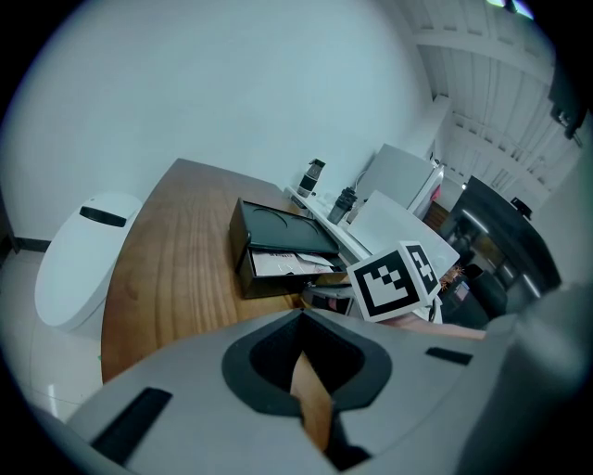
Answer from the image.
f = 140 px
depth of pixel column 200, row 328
13.6 centimeters
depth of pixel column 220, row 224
31.7 centimeters
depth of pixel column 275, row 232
27.1 centimeters
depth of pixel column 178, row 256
19.2 centimeters
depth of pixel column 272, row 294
23.1 centimeters
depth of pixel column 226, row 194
45.3 centimeters
